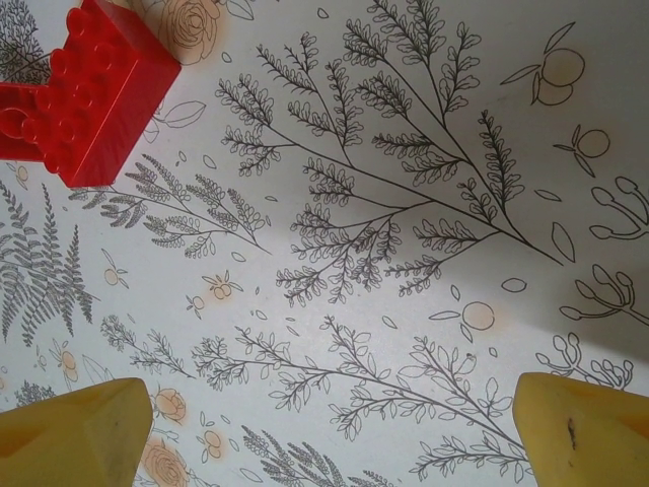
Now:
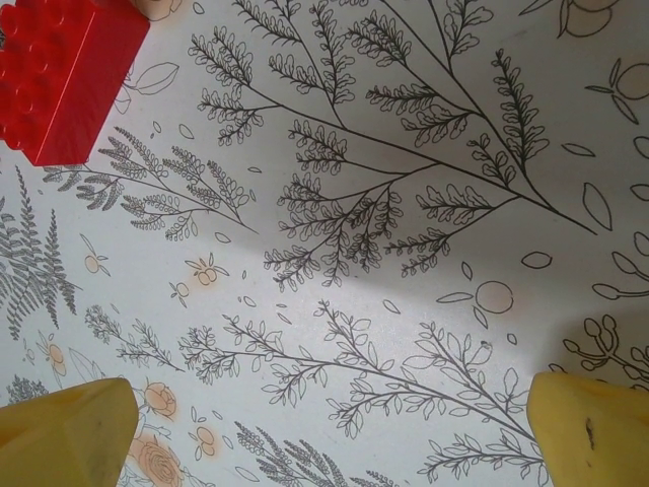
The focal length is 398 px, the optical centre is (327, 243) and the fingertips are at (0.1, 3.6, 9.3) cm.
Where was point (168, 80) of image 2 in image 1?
[195, 116]
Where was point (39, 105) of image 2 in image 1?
[79, 135]
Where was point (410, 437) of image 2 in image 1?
[403, 439]
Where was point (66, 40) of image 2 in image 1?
[109, 81]
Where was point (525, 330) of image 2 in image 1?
[504, 344]
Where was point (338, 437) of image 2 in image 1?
[338, 440]
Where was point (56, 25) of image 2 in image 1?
[103, 70]
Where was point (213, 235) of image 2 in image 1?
[230, 255]
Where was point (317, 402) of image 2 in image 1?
[320, 407]
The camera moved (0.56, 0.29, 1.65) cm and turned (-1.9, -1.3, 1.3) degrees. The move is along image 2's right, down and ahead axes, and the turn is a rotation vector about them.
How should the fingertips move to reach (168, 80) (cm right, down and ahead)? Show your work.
Match in image 1: (195, 116)
Lens distortion: small
Corrected for the turn = (195, 116) rotated by (1.9, 1.3, -1.3) degrees = (201, 105)
Parallax in x = 201 - 168 = 33 px
Pixels from centre = 201 - 327 = -126 px
Depth = (focal length × move right - pixels from centre × move ahead) / parallax = (398 × 0.56 - (-126) × 1.65) / 33 = (222.88 - (-207.9)) / 33 = 430.78 / 33 = 13.1 cm
Right of the camera = (x - centre x) × depth / focal length = (168 - 327) × 13.1 / 398 = -5.2 cm
Down from the camera = (y - centre y) × depth / focal length = (80 - 243) × 13.1 / 398 = -5.4 cm
Offset = (right, down, depth) - fingertips = (-5.2, -5.4, 13.1) - (0.1, 3.6, 9.3) = (-5.3, -9.0, 3.8) cm
Between the fingers? no
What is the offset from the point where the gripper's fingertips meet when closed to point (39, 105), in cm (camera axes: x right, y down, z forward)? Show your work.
Match in image 1: (79, 135)
Lens distortion: small
Corrected for the turn = (79, 135) rotated by (1.9, 1.3, -1.3) degrees = (87, 128)
Parallax in x = 87 - 39 = 48 px
Pixels from centre = 87 - 327 = -240 px
Depth = (focal length × move right - pixels from centre × move ahead) / parallax = (398 × 0.56 - (-240) × 1.65) / 48 = (222.88 - (-396)) / 48 = 618.88 / 48 = 12.9 cm
Right of the camera ≈ -9.5 cm
Down from the camera ≈ -4.6 cm
Offset = (right, down, depth) - fingertips = (-9.5, -4.6, 12.9) - (0.1, 3.6, 9.3) = (-9.6, -8.2, 3.6) cm
Between the fingers? no
